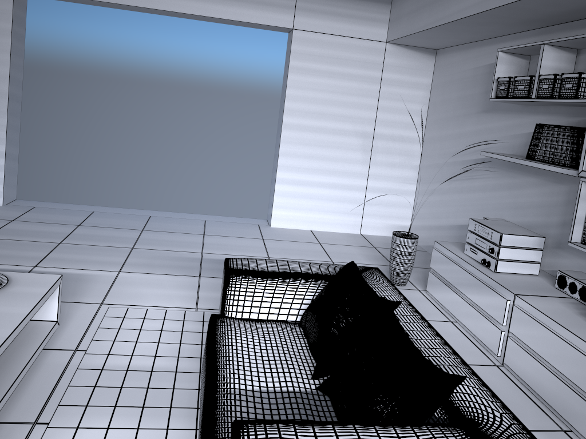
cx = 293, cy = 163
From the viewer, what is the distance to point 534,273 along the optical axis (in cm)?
342

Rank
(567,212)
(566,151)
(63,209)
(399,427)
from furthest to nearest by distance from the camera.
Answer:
(63,209), (567,212), (566,151), (399,427)

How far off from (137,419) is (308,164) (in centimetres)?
381

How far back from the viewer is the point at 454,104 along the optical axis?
521cm

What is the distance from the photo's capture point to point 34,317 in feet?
8.57

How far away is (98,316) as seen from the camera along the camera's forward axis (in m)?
3.06

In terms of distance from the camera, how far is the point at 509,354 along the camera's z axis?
2.96m

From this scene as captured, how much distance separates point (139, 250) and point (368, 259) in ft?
7.09

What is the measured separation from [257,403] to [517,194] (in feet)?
9.58

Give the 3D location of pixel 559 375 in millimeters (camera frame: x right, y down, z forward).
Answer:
(1359, 1082, 2574)

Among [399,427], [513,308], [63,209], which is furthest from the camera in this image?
[63,209]

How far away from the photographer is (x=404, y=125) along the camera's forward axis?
5.82 m

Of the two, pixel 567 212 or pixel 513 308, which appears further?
pixel 567 212

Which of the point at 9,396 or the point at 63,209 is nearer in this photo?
the point at 9,396

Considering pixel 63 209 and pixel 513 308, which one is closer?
pixel 513 308

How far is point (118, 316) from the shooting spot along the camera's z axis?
3092mm

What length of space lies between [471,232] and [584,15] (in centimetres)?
166

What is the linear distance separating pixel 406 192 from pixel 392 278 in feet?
6.12

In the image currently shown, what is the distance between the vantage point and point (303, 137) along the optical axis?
5.66m

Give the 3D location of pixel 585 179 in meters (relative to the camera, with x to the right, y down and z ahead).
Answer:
(1.68, 0.09, 2.90)

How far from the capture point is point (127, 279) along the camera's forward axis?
3707 mm

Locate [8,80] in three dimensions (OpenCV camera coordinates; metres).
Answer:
(-2.90, -0.85, 5.14)

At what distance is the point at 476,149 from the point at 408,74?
1439 mm
